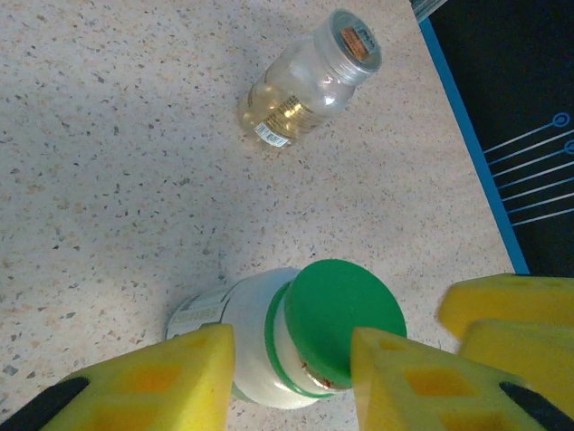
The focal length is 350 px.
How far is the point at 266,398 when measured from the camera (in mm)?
118

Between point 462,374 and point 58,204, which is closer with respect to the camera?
point 462,374

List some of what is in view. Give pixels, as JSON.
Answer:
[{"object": "amber-tinted glass vial", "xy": [296, 93]}]

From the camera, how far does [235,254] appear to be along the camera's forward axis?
0.22 m

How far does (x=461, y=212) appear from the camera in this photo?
40.0 centimetres

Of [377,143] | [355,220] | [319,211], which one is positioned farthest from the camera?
[377,143]

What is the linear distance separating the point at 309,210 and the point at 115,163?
135 millimetres

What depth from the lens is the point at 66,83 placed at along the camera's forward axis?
18.9 centimetres

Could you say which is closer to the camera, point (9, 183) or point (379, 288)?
point (379, 288)

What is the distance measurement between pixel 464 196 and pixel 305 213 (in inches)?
10.01

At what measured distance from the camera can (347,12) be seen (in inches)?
7.67

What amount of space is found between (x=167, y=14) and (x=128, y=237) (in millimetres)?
162

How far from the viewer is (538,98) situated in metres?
0.45

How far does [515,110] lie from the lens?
0.47m

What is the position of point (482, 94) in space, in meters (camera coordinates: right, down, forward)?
(0.279, -0.173, 0.499)

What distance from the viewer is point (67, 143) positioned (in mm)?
180

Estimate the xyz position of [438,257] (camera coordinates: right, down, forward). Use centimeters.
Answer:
(15.0, 4.2, 34.7)

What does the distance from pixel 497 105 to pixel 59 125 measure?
0.52 meters
